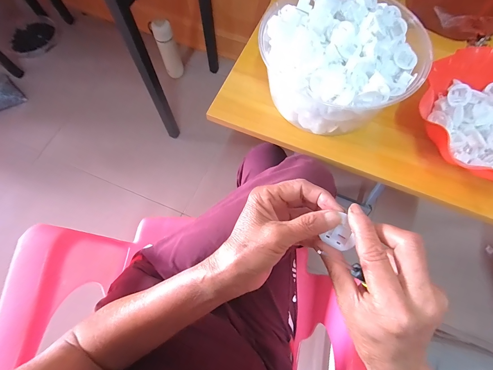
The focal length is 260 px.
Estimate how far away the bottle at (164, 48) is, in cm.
101.9
